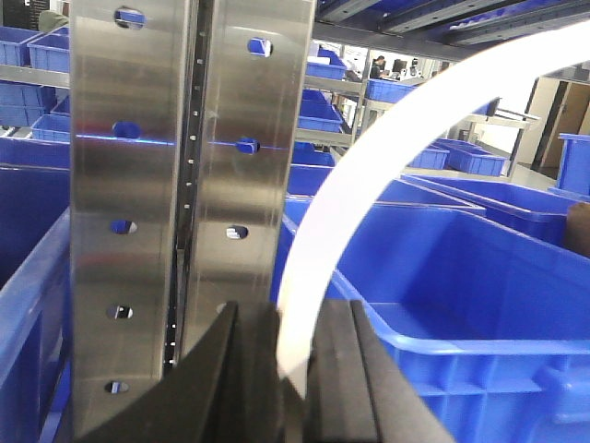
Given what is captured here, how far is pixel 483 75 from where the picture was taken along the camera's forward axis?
9.5 cm

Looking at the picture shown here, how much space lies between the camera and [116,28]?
21.4 centimetres

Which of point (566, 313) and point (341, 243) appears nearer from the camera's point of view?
point (341, 243)

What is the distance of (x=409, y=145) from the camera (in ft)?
0.312

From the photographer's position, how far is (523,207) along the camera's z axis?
1.103 metres

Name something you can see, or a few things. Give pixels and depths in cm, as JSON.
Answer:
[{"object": "white PVC pipe", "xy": [309, 250], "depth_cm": 10.5}, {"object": "blue bin", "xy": [461, 346], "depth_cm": 26.9}]

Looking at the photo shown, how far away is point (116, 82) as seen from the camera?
21.0 cm

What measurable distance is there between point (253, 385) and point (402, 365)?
207mm

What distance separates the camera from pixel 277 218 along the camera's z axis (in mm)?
259

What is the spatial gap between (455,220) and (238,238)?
530 mm

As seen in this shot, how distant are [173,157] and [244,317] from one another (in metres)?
0.124

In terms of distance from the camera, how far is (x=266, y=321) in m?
0.103

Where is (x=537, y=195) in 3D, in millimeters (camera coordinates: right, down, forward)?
(588, -13, 1067)

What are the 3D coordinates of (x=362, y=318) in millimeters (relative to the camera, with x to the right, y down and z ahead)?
(17, 26, 101)

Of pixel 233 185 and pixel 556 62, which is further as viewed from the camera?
pixel 233 185

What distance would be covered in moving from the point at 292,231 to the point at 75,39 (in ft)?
0.971

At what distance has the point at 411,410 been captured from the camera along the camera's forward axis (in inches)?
2.90

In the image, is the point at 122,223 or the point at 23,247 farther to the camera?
the point at 23,247
